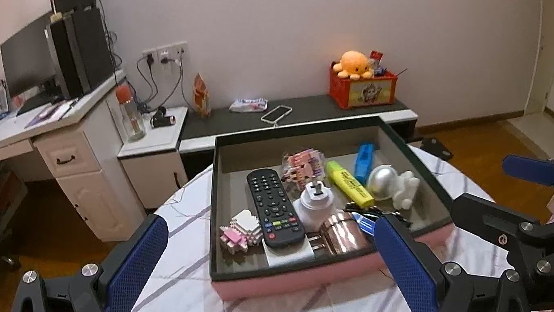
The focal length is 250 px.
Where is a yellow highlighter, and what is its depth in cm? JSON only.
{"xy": [347, 183], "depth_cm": 32.4}
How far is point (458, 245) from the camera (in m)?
0.232
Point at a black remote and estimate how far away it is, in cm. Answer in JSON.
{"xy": [282, 229], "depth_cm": 26.0}
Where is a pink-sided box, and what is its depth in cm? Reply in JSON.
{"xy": [242, 275], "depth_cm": 20.2}
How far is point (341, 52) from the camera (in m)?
1.278
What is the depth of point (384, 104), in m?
1.240
